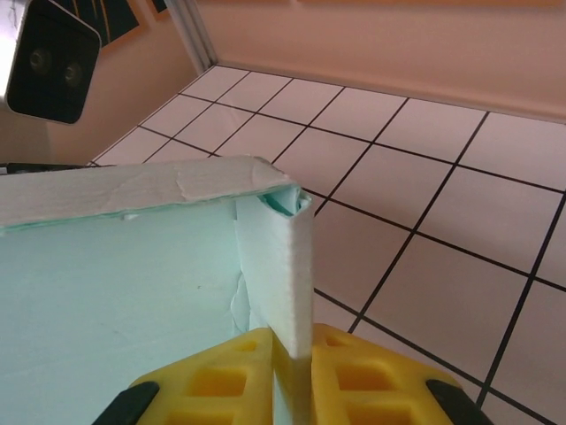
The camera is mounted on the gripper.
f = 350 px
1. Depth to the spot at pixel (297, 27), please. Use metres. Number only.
0.550
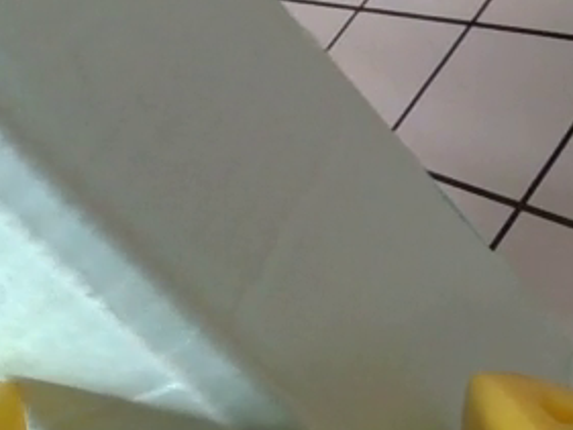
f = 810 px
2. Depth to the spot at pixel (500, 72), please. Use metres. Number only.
0.440
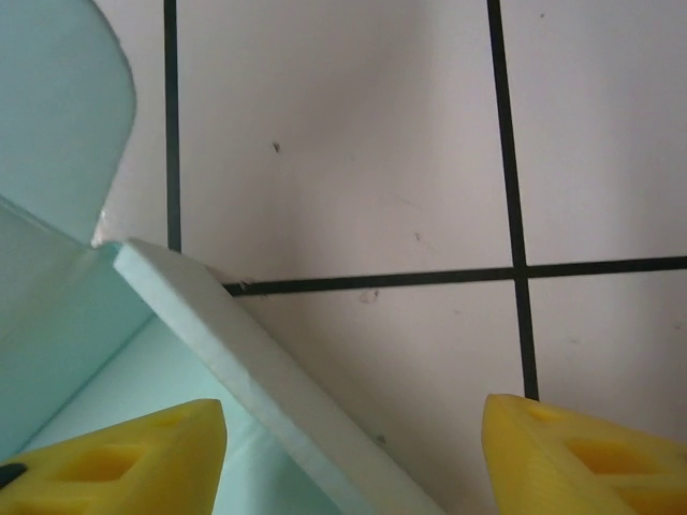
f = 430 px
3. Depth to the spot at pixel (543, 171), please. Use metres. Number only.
0.125
